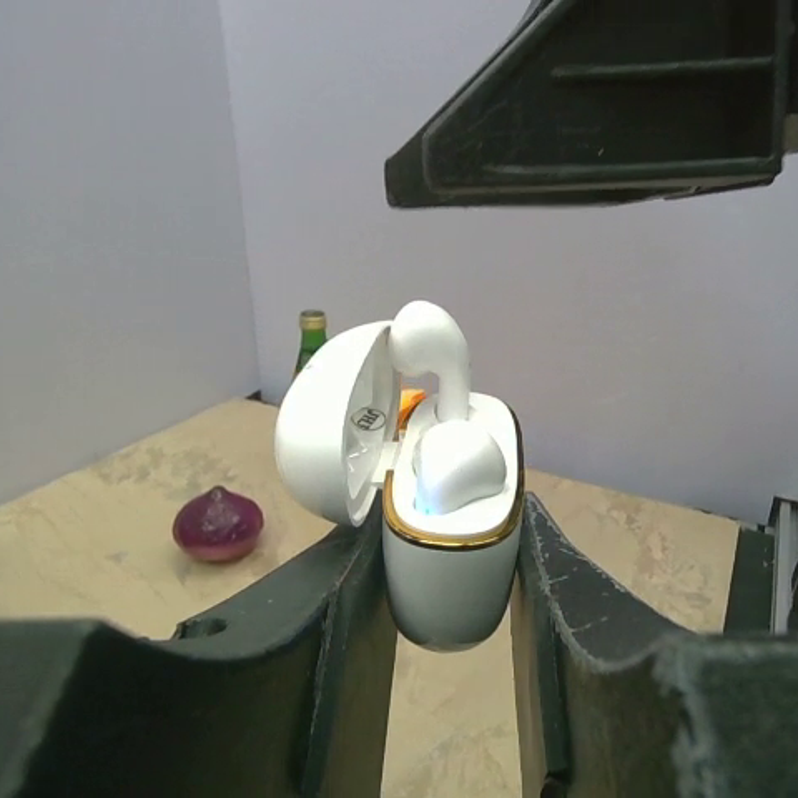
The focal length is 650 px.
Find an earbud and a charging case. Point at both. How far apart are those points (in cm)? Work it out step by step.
Earbud: at (428, 344), depth ≈ 12.0 cm
Charging case: at (343, 456), depth ≈ 9.4 cm
Difference in the image plane ≈ 2.1 cm
Depth difference = 12.0 - 9.4 = 2.6 cm
Straight-line distance = √(difference in the image plane² + depth difference²) = √(2.1² + 2.6²) = 3.3 cm
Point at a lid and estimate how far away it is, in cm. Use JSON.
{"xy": [336, 424], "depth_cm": 9.4}
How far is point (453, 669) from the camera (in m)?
0.49
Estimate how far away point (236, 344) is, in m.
0.93
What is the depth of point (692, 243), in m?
0.66
